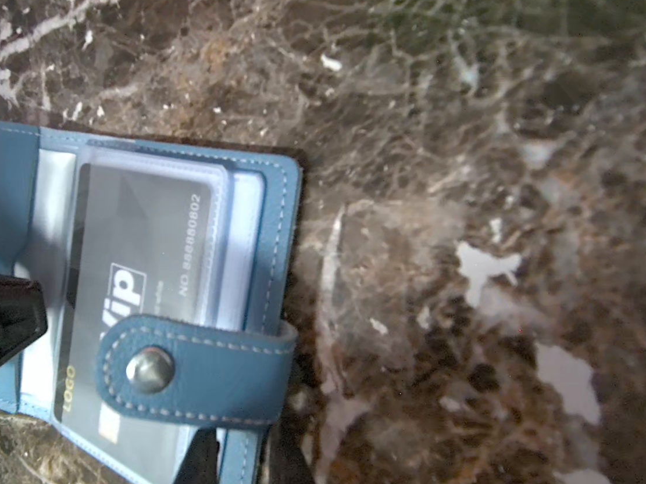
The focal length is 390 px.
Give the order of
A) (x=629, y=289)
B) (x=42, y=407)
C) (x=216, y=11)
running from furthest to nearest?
(x=42, y=407) → (x=216, y=11) → (x=629, y=289)

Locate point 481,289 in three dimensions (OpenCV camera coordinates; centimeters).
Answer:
(3.3, 0.9, 9.5)

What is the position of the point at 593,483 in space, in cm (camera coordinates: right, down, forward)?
(5.1, 4.3, 9.1)

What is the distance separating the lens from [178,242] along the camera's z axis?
0.346 ft

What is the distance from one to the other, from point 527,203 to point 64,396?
0.146 metres

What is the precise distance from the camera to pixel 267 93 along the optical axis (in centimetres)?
10.7

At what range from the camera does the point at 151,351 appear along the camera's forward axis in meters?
0.079

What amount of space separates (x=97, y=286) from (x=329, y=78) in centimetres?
9.2

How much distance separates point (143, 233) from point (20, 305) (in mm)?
47

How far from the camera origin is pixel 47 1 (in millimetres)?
132

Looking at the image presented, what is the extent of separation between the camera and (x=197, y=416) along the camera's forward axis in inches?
3.30

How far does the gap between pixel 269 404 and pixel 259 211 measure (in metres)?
0.044

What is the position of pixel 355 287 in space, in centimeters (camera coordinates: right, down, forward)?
(0.7, 1.1, 10.2)

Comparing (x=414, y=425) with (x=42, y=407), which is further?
(x=42, y=407)

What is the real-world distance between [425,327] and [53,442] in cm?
14.6

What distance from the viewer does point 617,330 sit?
89 millimetres

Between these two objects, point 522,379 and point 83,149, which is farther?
point 83,149

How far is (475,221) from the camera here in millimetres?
94

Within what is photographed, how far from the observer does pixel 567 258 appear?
3.55 inches

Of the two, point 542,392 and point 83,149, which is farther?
point 83,149

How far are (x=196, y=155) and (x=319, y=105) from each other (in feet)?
0.123

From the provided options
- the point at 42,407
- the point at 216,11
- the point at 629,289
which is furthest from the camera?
the point at 42,407

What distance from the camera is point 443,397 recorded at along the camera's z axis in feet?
0.320
